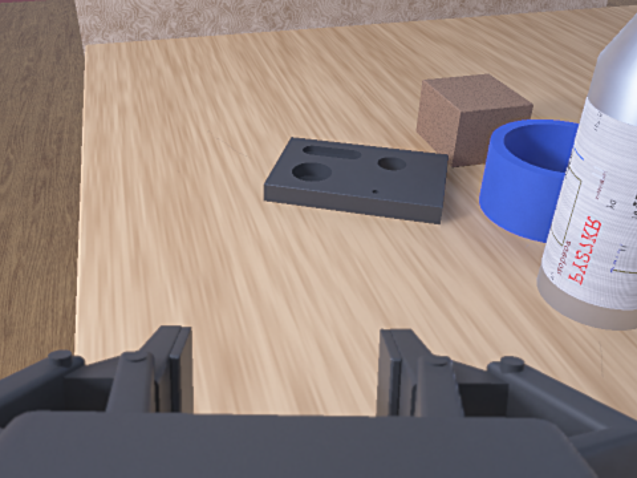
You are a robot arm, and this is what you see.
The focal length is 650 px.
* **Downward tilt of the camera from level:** 34 deg
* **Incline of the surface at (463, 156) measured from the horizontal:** 90 deg
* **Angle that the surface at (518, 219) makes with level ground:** 90 deg
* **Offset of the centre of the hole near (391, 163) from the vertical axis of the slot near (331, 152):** 1.9 inches
